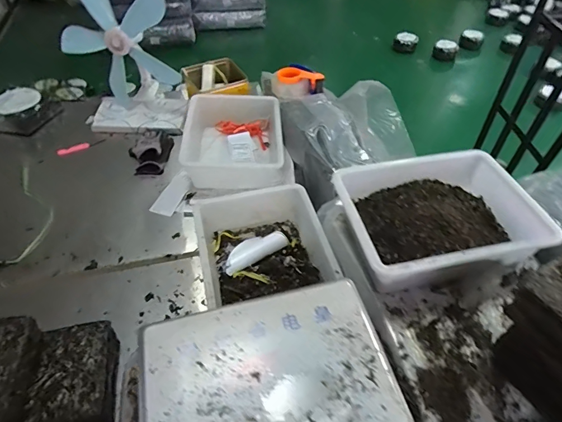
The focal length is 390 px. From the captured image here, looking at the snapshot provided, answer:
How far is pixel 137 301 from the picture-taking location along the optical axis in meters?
0.89

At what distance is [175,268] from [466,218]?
0.66m

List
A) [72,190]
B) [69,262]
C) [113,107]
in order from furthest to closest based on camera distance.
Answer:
[113,107] > [72,190] > [69,262]

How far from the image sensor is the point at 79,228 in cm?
105.6

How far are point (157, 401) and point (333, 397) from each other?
0.727ft

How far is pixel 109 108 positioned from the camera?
1347 mm

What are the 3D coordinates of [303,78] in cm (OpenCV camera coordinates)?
(7.6, -44.4, 130.2)

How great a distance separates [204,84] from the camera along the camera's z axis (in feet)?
4.77

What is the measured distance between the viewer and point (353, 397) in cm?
49.9

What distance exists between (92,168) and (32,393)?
739 mm

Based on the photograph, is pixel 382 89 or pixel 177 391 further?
pixel 382 89

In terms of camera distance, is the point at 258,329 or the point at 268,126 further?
the point at 268,126

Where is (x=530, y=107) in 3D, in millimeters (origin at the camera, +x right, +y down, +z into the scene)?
(941, -389, 1426)

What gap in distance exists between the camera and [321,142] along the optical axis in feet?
3.60

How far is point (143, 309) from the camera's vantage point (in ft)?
2.88

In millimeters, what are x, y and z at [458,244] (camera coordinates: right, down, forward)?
(318, 60, 681)

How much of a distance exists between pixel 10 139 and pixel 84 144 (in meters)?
0.24

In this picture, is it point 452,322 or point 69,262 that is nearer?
point 452,322

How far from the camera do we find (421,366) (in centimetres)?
62.8

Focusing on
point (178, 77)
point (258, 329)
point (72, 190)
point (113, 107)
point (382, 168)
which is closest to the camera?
point (258, 329)

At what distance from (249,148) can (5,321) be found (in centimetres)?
77.7

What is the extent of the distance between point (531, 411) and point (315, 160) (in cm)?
72.6

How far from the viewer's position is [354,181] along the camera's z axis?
0.84 m
